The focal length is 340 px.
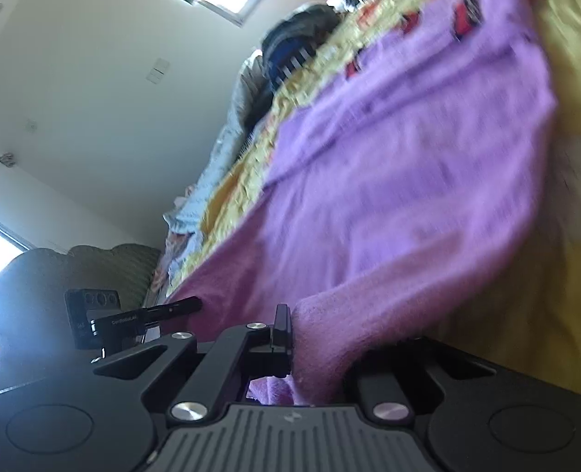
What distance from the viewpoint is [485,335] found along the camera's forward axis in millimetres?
137

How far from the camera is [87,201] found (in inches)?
90.75

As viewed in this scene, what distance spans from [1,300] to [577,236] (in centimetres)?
189.7

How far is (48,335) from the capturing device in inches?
49.45

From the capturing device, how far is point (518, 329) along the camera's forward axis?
0.12 meters

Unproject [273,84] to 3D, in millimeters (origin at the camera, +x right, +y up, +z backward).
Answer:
(-58, 502, -1063)

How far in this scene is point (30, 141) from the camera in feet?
6.61

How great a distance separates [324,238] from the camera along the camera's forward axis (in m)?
0.33

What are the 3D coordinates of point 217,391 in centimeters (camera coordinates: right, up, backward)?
(-1.5, -3.1, -6.2)

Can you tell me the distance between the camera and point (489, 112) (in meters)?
0.20

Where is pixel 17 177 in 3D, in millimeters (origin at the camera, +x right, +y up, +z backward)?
(-2158, 450, -2035)

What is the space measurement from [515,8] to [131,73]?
244.8 centimetres

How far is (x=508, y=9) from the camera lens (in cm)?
19.5

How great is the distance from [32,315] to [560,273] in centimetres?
181.7

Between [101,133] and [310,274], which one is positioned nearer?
[310,274]

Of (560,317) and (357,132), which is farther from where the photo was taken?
(357,132)

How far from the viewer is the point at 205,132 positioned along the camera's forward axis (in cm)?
229.9

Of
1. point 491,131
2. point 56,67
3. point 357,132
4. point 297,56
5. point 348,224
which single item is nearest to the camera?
point 491,131

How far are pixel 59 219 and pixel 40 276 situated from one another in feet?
2.85

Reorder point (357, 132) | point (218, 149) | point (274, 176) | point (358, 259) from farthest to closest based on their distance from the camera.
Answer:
point (218, 149) > point (274, 176) > point (357, 132) > point (358, 259)

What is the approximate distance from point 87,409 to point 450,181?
221 millimetres

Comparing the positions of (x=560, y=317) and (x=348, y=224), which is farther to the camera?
(x=348, y=224)

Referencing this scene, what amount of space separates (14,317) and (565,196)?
1.83 meters
